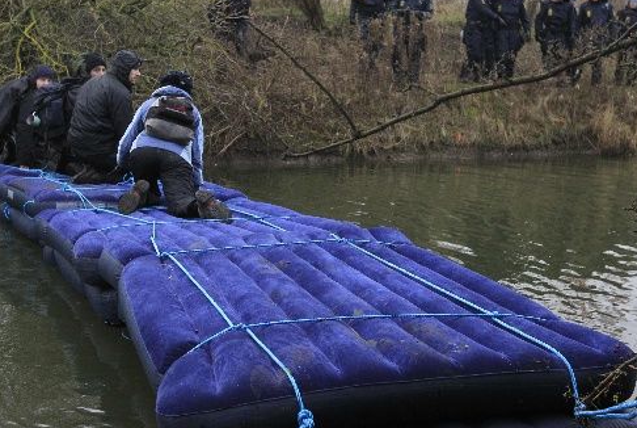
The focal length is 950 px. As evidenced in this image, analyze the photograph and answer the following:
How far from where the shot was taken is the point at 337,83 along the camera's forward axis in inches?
749

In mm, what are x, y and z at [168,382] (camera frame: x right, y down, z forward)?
(-642, 720, 4053)

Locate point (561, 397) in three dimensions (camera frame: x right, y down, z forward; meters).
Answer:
(1.14, 0.86, 4.46)

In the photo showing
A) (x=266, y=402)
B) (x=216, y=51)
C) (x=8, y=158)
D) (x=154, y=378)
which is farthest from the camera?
(x=216, y=51)

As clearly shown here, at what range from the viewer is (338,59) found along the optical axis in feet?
63.5

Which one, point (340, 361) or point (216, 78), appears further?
point (216, 78)

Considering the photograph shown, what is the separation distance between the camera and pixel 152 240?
6449 mm

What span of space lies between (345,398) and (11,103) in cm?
858

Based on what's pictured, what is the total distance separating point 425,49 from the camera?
19.9m

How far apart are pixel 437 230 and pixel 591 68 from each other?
11434 millimetres

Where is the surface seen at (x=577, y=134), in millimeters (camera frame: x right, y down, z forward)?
(5471, -1676, 20033)

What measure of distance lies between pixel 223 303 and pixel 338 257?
4.74ft

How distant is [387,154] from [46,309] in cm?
1161

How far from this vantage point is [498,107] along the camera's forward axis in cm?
1994

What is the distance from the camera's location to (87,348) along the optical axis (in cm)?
630

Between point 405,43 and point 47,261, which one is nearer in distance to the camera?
point 47,261

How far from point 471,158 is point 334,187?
18.0 feet

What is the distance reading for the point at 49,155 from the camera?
11.3 m

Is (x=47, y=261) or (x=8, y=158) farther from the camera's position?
(x=8, y=158)

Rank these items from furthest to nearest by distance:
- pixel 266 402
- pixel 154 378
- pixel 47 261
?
1. pixel 47 261
2. pixel 154 378
3. pixel 266 402

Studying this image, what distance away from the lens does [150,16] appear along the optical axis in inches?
555

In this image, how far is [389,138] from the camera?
1840 centimetres

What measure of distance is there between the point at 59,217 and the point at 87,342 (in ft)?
5.63
